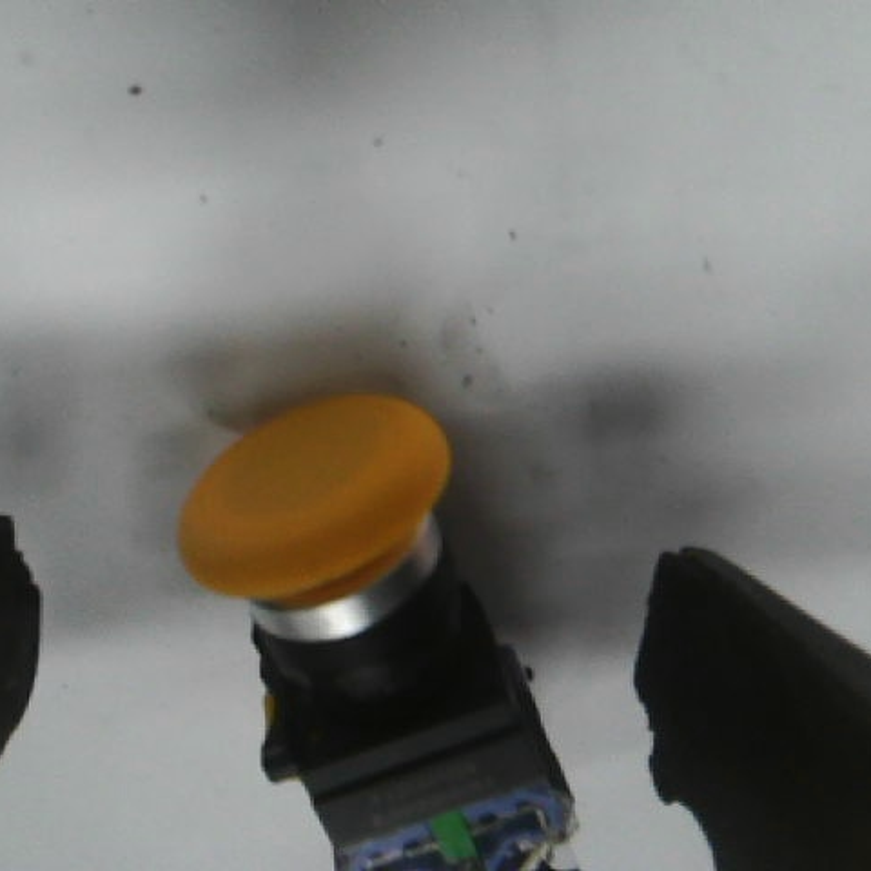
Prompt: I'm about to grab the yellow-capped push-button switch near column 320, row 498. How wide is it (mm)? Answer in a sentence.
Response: Measured across, the yellow-capped push-button switch near column 320, row 498 comes to 37 mm.

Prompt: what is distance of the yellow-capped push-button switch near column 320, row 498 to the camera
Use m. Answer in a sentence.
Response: From where the picture was taken, the yellow-capped push-button switch near column 320, row 498 is about 0.111 m away.

